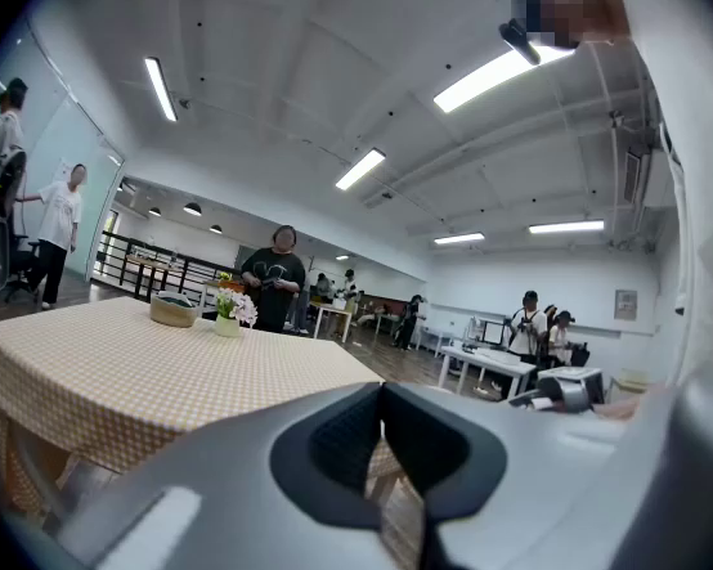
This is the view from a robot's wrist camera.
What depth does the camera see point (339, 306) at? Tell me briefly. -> Close to 4.33 m.
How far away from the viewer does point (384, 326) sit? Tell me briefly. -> Roughly 6.17 m.
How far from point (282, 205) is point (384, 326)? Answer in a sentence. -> I get 4.55 m.
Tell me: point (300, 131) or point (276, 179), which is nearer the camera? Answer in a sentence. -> Point (300, 131) is nearer.
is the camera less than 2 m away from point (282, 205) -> no
